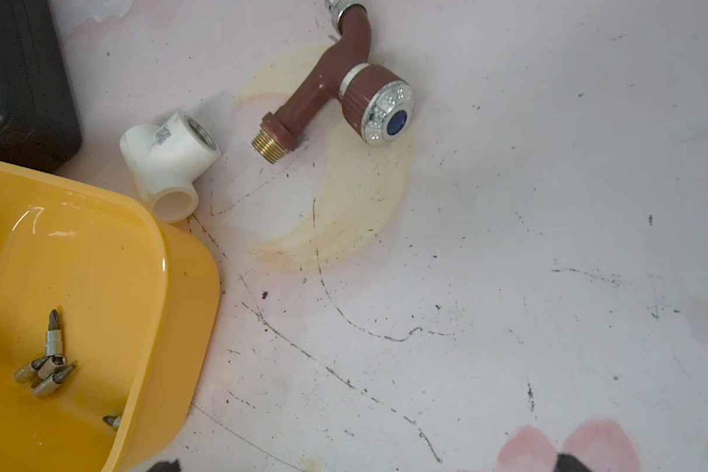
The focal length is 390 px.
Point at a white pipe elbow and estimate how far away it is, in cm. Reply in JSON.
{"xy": [168, 157], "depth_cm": 25.9}
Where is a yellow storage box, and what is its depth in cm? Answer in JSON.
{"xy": [173, 337], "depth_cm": 21.8}
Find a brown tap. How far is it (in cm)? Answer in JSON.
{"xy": [338, 87], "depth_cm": 23.9}
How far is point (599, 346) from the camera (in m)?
0.20
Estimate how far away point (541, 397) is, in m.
0.20
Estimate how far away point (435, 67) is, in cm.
24.9
